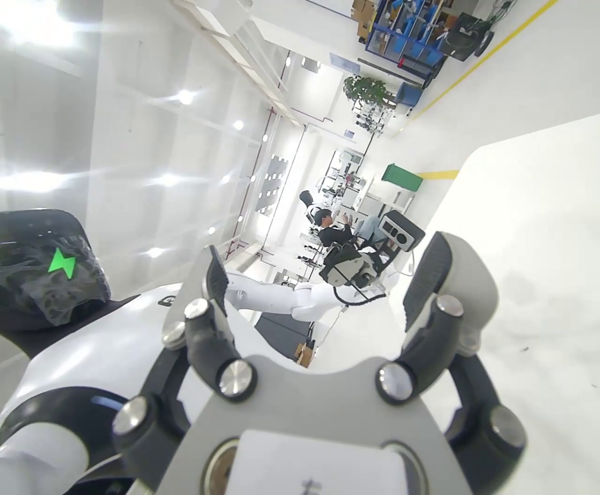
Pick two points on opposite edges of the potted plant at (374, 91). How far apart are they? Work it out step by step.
True size ≈ 123.5 cm
Opposite edges: (343, 86), (392, 94)
Size in pixels = √((392 - 343)² + (94 - 86)²) = 50 px
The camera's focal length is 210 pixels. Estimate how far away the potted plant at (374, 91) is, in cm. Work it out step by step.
Depth = focal length · true size / size in pixels = 210 · 123.5 / 50 = 518.7 cm
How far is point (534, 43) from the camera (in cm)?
169.6
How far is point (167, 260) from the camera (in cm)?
504.8
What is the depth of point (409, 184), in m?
2.74
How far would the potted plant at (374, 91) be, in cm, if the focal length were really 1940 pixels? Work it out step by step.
Depth = focal length · true size / size in pixels = 1940 · 123.5 / 50 = 4791.8 cm
